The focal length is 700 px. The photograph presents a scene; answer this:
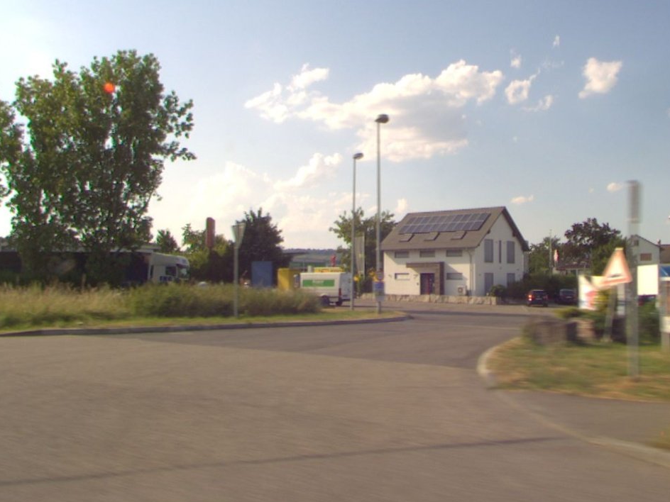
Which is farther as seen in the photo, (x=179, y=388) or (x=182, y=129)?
(x=182, y=129)

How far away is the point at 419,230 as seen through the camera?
74517 mm

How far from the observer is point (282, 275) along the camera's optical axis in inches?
1662

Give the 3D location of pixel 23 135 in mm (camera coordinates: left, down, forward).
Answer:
(22612, -8047, 52647)

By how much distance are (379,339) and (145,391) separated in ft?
27.9

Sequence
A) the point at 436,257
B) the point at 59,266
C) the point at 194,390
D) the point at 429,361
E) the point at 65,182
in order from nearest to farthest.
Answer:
the point at 194,390 → the point at 429,361 → the point at 65,182 → the point at 59,266 → the point at 436,257

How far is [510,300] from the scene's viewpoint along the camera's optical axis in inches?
2622

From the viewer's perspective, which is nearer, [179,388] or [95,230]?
[179,388]

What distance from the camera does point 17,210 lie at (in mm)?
49834

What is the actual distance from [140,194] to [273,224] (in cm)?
1077

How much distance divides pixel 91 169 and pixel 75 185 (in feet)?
5.28

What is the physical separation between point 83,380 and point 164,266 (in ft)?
158

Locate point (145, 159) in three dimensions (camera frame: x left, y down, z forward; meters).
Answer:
(14.15, -6.57, 53.61)

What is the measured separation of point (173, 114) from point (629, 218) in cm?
4961

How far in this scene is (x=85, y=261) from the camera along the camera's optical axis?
58.1 metres

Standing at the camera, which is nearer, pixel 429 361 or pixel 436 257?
pixel 429 361

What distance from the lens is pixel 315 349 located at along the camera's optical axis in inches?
559

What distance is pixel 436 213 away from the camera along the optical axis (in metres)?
77.1

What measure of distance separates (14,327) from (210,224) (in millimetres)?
31335

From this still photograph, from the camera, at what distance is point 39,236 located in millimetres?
54774

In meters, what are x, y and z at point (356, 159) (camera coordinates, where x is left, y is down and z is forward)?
(-1.25, -4.91, 38.85)

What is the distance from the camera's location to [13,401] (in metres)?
8.32

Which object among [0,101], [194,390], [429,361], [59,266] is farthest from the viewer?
[59,266]
